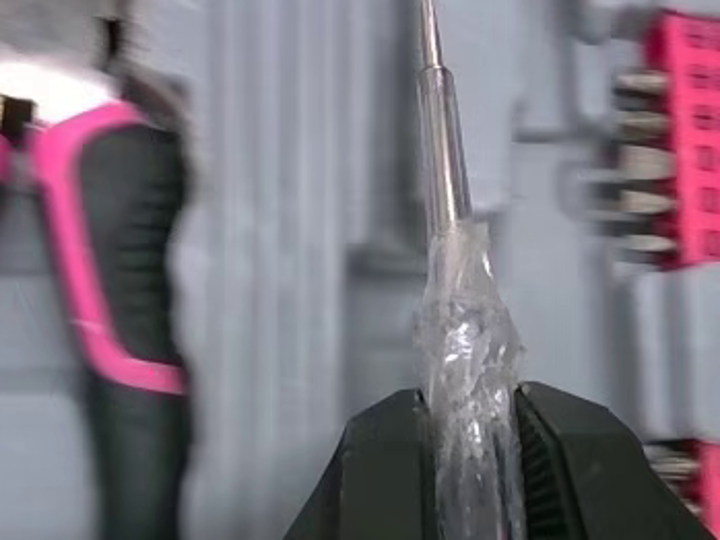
Query: Determine whether the pliers at (122,299) is located at a distance greater than 20 cm from the camera. Answer in JSON.
Result: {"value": false}
Query: Distance to the point at (40,128) exceeds distance to the point at (452,324) by how much (cm)? Answer in JSON.
Result: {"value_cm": 2.6}
Query: how far away is the point at (648,526) from the camera in this shot
I need it in cm. Answer in JSON.
Result: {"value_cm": 6.6}
Query: Tell me the distance from the viewpoint to the tool case at (267,155). I need it in cm. Answer in JSON.
Result: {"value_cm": 13.2}
